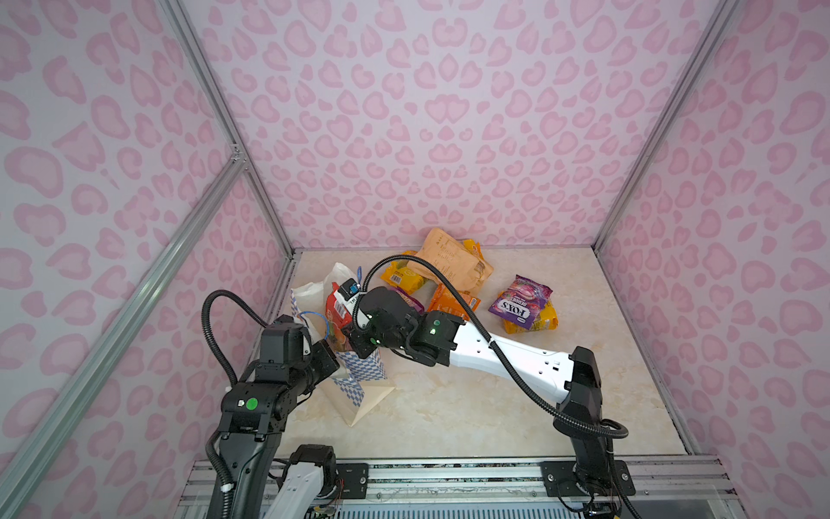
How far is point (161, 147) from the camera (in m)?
0.688
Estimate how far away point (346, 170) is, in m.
1.013
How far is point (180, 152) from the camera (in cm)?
74.1
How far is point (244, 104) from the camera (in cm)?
85.6
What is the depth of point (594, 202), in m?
1.119
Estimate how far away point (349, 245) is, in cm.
125.0
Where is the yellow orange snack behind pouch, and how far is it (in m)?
(470, 242), 1.198 m
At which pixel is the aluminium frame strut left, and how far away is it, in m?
(218, 190), 0.818 m
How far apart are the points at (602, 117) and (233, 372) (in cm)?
106.5
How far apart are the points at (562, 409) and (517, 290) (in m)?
0.557
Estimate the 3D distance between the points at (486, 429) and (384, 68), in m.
0.946
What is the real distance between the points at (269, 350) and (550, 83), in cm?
91.0
